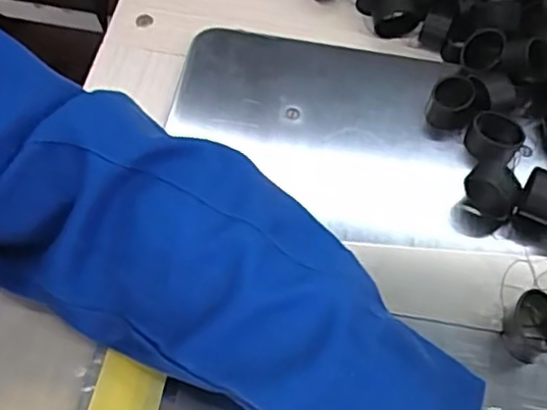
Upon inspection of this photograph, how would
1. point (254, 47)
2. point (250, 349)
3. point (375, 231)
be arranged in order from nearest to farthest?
point (250, 349) < point (375, 231) < point (254, 47)

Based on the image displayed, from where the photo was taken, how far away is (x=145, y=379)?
0.323 m

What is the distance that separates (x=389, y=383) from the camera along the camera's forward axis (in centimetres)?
26.7

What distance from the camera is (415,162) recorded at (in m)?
0.400

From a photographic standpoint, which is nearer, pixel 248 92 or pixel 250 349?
pixel 250 349

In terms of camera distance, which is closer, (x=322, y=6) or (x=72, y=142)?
(x=72, y=142)

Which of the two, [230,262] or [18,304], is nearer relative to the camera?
[230,262]

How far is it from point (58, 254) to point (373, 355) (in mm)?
148

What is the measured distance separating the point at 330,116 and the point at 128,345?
19.3cm

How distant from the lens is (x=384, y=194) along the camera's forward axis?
1.309 ft

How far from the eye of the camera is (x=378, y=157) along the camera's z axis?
405 millimetres

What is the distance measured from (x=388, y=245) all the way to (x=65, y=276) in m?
0.190

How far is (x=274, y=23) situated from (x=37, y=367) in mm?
275

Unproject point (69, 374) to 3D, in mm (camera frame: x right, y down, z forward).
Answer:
(-102, 85, 325)

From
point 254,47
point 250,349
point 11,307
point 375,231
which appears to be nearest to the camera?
point 250,349

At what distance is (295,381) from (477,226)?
0.170 meters

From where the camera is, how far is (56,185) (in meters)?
0.293

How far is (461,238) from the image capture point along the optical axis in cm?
38.4

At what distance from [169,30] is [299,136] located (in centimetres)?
12.7

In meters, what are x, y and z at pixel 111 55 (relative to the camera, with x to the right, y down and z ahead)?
(-0.110, -0.102, 0.440)

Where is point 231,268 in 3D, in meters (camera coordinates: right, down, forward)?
(-0.018, 0.028, 0.283)

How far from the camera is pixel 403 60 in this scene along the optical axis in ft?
1.459

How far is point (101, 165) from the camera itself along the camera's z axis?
283 millimetres
